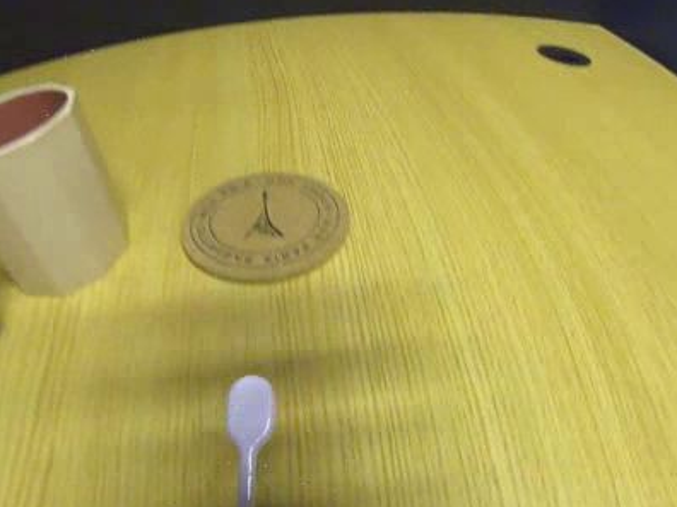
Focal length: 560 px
further back: the point at x=28, y=122 or the table at x=576, y=405 - the point at x=28, y=122
further back: the cup at x=29, y=192 or the point at x=241, y=137 - the point at x=241, y=137
further back: the point at x=52, y=147 or the point at x=494, y=69 - the point at x=494, y=69
distance the cup at x=29, y=192 to the table at x=576, y=405 - 253mm
